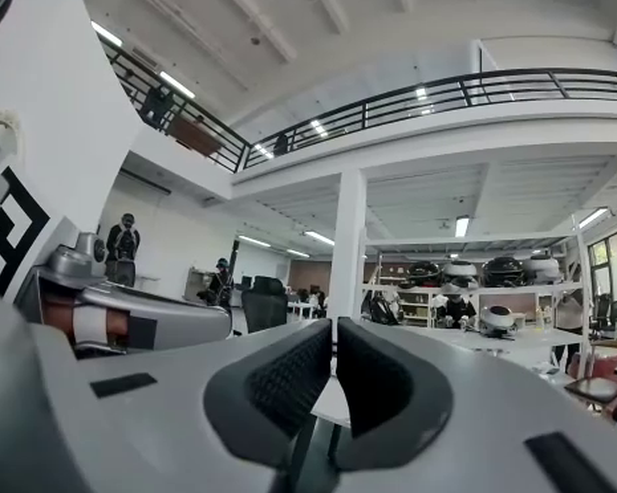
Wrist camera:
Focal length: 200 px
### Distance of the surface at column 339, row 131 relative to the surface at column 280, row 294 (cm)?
236.8

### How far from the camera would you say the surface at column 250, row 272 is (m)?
6.723

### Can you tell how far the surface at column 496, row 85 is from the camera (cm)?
123.1

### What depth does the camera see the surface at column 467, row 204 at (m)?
2.571

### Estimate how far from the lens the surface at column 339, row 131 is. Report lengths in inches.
104.1

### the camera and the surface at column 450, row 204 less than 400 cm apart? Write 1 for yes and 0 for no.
1

